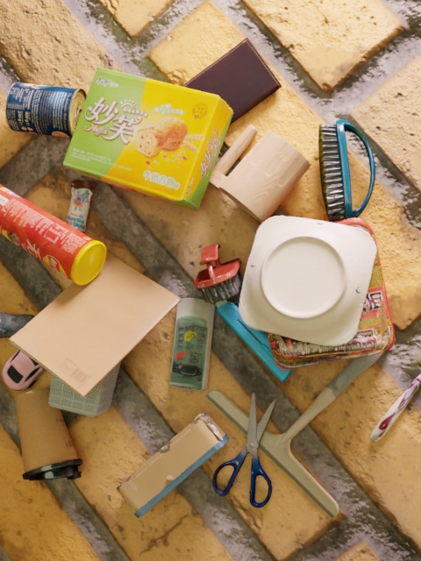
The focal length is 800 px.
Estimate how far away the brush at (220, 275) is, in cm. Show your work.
Edge pixels: (215, 243), (216, 304)
Real size across the view ≈ 8.4 cm
Apparent size = √((216 - 215)² + (304 - 243)²) = 61 px
Depth = focal length × real size / apparent size = 800 × 8.4 / 61 = 110.2 cm
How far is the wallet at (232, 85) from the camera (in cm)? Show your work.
Edge pixels: (186, 87), (249, 41)
Real size across the view ≈ 11.5 cm
Apparent size = √((249 - 186)² + (87 - 41)²) = 78 px
Depth = focal length × real size / apparent size = 800 × 11.5 / 78 = 117.9 cm
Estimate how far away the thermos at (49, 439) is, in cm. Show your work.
Edge pixels: (44, 387), (53, 479)
Real size across the view ≈ 14.1 cm
Apparent size = √((53 - 44)² + (479 - 387)²) = 92 px
Depth = focal length × real size / apparent size = 800 × 14.1 / 92 = 122.6 cm
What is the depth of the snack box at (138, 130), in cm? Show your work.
Edge pixels: (81, 112), (218, 157)
Real size across the view ≈ 21.1 cm
Apparent size = √((218 - 81)² + (157 - 112)²) = 144 px
Depth = focal length × real size / apparent size = 800 × 21.1 / 144 = 117.2 cm
